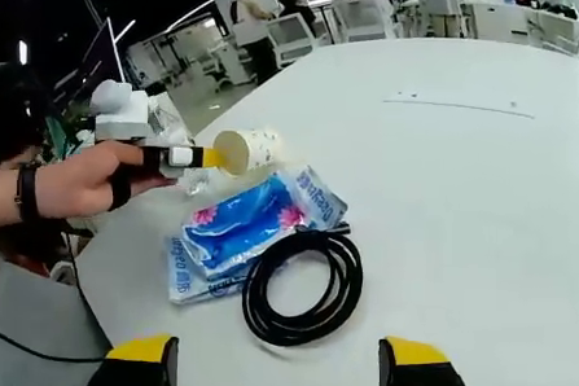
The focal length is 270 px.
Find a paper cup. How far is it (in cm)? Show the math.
Pixel: (248, 149)
Opposite edges: (242, 129), (257, 166)
Size in the image = √((257 - 242)² + (166 - 129)²) = 40 px
Real size ≈ 5.2 cm
Depth = focal length × real size / size in the image = 270 × 5.2 / 40 = 35.1 cm
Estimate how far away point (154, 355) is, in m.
0.08
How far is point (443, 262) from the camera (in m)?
0.20
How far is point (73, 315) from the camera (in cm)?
31.6
